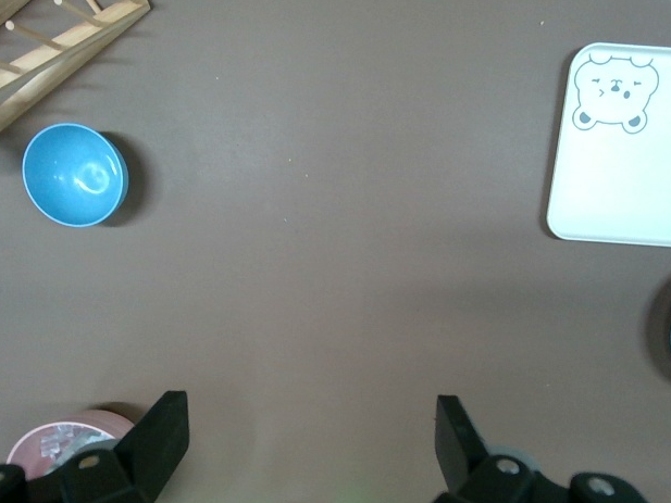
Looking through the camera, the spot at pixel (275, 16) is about 0.573 m away.
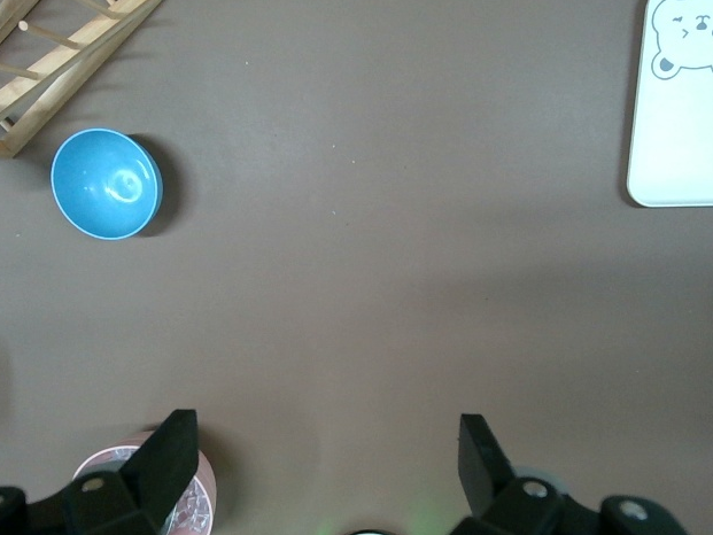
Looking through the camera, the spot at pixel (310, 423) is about 0.657 m away.
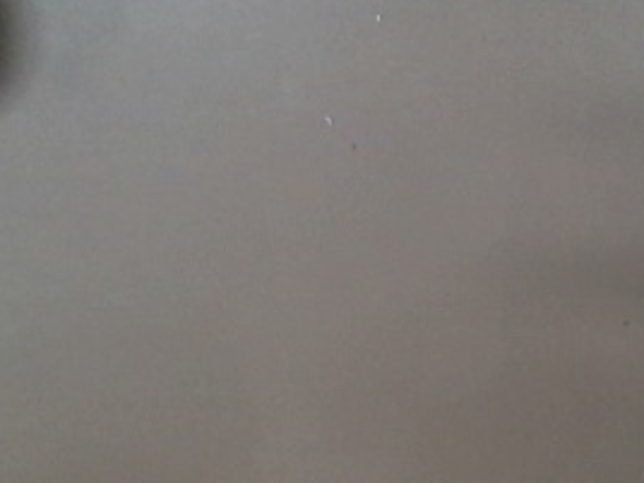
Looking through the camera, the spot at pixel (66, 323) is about 0.646 m away.
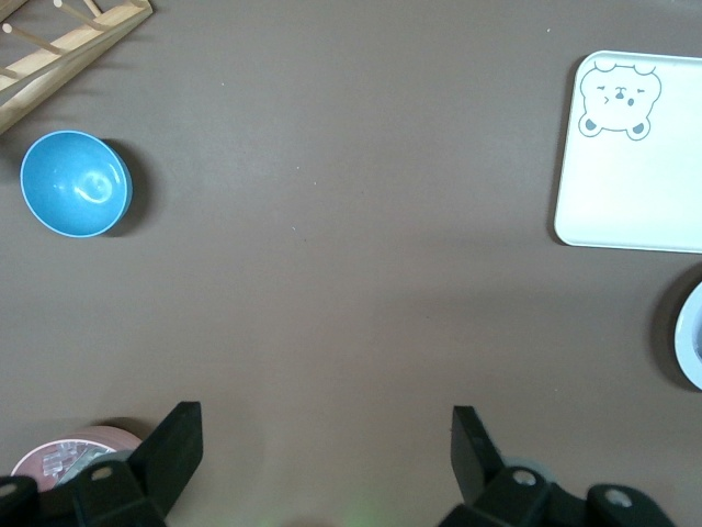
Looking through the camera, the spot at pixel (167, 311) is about 0.626 m away.
